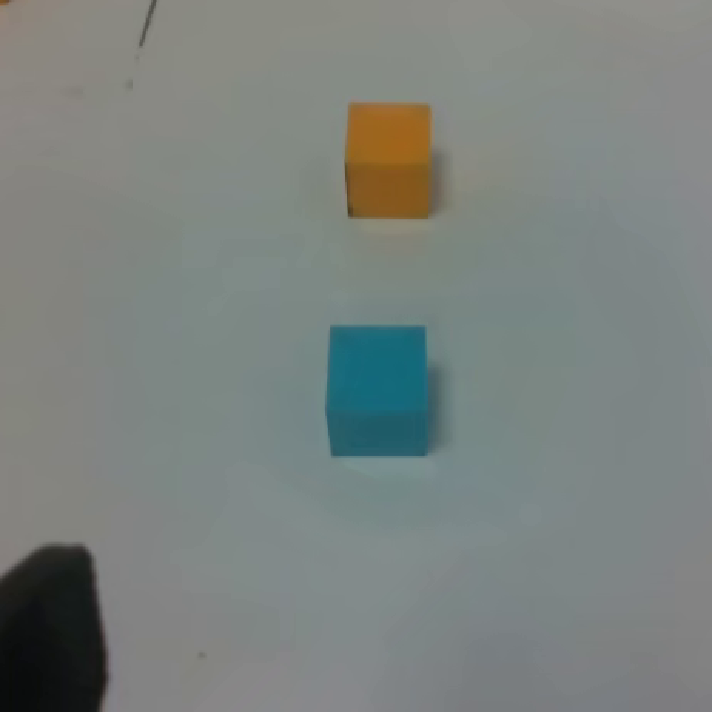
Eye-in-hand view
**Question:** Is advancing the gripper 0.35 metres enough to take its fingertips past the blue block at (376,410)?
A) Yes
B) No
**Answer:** A

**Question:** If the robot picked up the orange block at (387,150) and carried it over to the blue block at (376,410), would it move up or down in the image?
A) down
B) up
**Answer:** A

